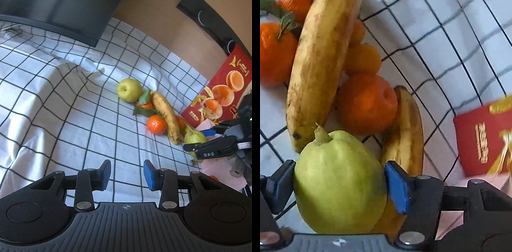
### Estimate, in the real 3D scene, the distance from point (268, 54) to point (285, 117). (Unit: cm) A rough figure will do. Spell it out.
five centimetres

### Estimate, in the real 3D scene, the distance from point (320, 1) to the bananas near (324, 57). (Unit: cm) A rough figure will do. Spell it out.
four centimetres

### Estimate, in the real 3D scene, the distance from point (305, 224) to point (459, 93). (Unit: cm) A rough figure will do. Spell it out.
twenty-two centimetres

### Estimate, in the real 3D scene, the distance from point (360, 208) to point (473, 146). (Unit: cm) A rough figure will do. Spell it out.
twenty centimetres

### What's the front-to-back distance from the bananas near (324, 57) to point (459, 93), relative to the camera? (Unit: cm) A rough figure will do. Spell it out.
thirteen centimetres

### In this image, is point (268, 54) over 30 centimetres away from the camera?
no

